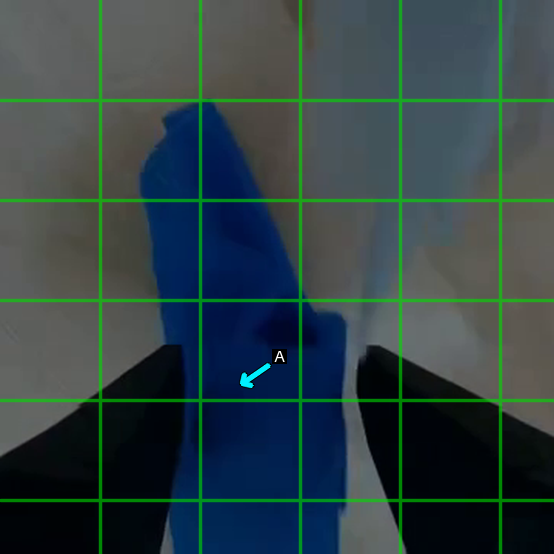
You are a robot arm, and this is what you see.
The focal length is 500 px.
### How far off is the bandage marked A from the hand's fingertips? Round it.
Approx. 1 cm

